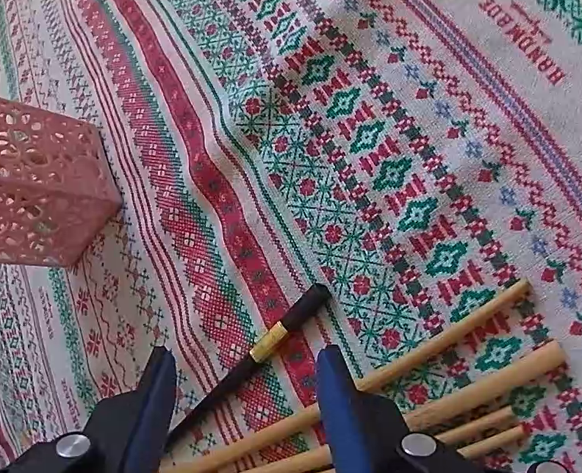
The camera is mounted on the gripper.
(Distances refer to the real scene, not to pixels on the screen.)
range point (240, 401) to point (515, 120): 15 cm
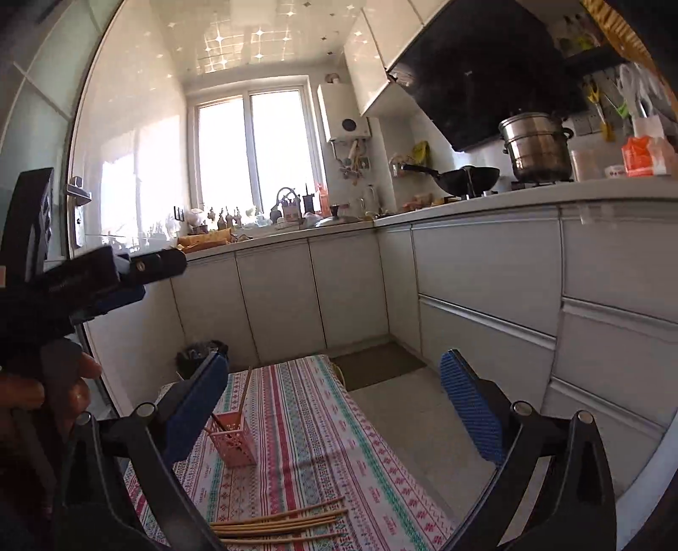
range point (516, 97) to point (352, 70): 129 cm
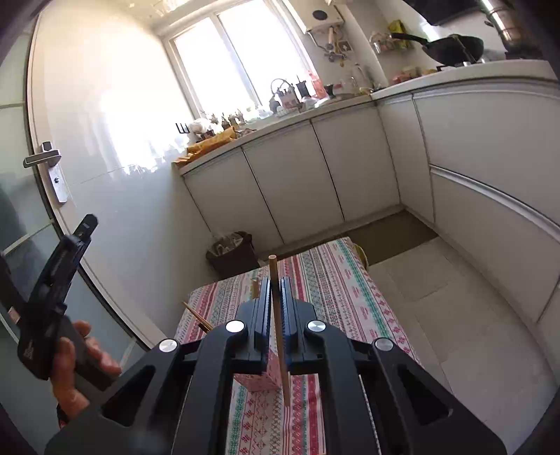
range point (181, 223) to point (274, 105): 114 cm
